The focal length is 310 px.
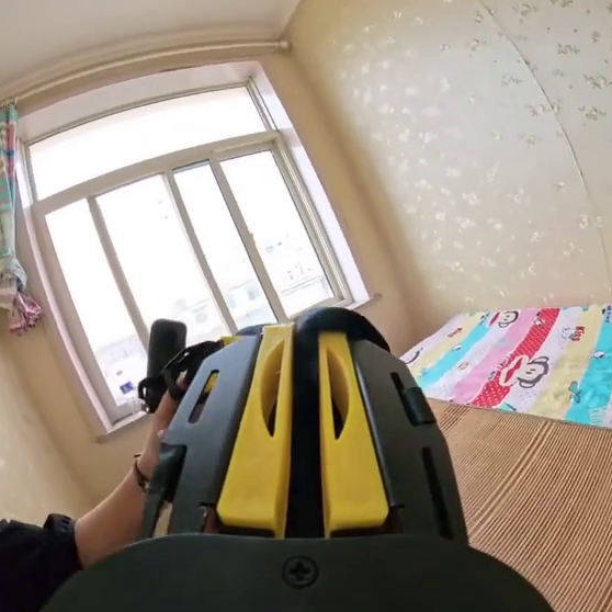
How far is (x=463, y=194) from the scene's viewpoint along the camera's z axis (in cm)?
136.3

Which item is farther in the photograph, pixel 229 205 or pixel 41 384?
pixel 229 205

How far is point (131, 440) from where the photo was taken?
1.352m

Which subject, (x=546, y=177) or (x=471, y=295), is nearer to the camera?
(x=546, y=177)

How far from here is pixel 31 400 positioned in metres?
1.112

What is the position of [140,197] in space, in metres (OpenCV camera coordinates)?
(-1.000, -0.676, 1.672)

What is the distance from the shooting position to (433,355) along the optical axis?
1.289 meters

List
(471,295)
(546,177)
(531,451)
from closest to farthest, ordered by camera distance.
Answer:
(531,451) < (546,177) < (471,295)

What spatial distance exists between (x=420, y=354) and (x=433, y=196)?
84.0 cm

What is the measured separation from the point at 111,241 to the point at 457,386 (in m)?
1.874

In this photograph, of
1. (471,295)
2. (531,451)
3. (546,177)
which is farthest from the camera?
(471,295)

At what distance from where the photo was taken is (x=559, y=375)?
71.8cm

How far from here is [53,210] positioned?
1.426 metres

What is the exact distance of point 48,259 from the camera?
1364 millimetres

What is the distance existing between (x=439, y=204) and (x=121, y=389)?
1978 millimetres

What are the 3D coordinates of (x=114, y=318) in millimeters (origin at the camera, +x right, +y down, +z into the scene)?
(-1056, 52, 1506)

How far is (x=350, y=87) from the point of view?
165.9 centimetres

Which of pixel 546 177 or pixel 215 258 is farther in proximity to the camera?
pixel 215 258

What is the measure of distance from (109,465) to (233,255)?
139.5 cm

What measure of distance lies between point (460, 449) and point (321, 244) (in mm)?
1606

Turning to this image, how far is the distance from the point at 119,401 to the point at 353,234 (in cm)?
173.0

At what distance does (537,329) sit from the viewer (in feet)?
3.353

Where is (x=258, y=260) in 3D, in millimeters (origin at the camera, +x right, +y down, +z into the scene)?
(-296, -285, 1895)
